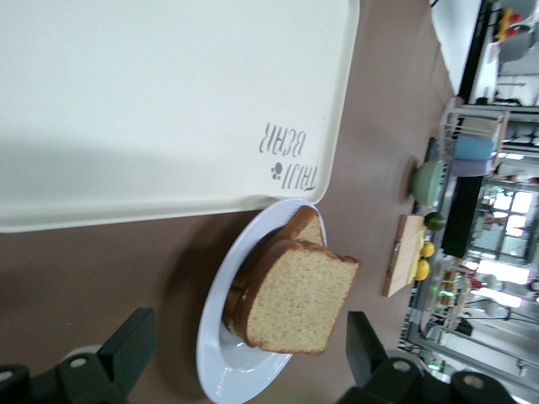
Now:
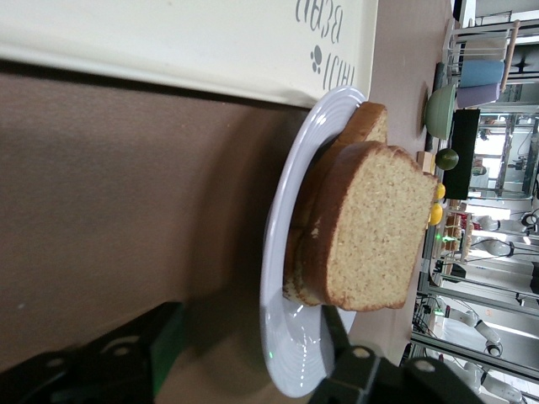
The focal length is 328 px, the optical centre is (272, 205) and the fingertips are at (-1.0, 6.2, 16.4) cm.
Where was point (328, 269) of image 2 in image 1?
[248, 322]
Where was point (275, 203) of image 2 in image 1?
[216, 278]
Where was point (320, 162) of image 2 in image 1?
[262, 246]
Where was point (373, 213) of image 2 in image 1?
[289, 288]
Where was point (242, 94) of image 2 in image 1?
[206, 212]
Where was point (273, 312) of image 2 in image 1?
[207, 344]
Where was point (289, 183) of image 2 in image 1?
[229, 263]
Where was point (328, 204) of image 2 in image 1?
[254, 281]
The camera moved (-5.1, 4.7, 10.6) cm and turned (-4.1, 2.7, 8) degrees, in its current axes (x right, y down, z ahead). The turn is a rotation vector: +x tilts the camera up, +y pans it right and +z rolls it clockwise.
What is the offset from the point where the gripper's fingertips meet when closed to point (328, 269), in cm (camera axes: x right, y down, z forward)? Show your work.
In image 1: (248, 322)
Lens distortion: small
Without the rotation = (248, 322) rotated by (4.1, -2.7, -8) degrees = (248, 300)
Parallax in x = 248 - 328 = -80 px
Pixels from centre = 248 - 272 = -24 px
Depth = (focal length * move right - pixels from centre * move ahead) / parallax = (328 * (-5.1) - (-24) * 10.6) / (-80) = (-1672.8 - (-254.4)) / (-80) = -1418.4 / (-80) = 17.7 cm
Right of the camera = (x - centre x) * depth / focal length = (328 - 272) * 17.7 / 328 = 3.0 cm
Down from the camera = (y - centre y) * depth / focal length = (269 - 205) * 17.7 / 328 = 3.5 cm
Offset = (right, down, depth) - fingertips = (3.0, 3.5, 17.7) - (-1.0, 6.2, 16.4) = (4.0, -2.7, 1.3) cm
Between the fingers? no
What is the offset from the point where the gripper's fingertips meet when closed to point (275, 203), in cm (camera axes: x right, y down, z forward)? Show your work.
In image 1: (216, 278)
Lens distortion: small
Without the rotation = (216, 278) rotated by (4.1, -2.7, -8) degrees = (210, 262)
Parallax in x = 210 - 275 = -65 px
Pixels from centre = 210 - 272 = -62 px
Depth = (focal length * move right - pixels from centre * move ahead) / parallax = (328 * (-5.1) - (-62) * 10.6) / (-65) = (-1672.8 - (-657.2)) / (-65) = -1015.6 / (-65) = 15.6 cm
Right of the camera = (x - centre x) * depth / focal length = (275 - 272) * 15.6 / 328 = 0.1 cm
Down from the camera = (y - centre y) * depth / focal length = (203 - 205) * 15.6 / 328 = -0.1 cm
Offset = (right, down, depth) - fingertips = (0.1, -0.1, 15.6) - (-1.0, 6.2, 16.4) = (1.1, -6.3, -0.8) cm
Between the fingers? no
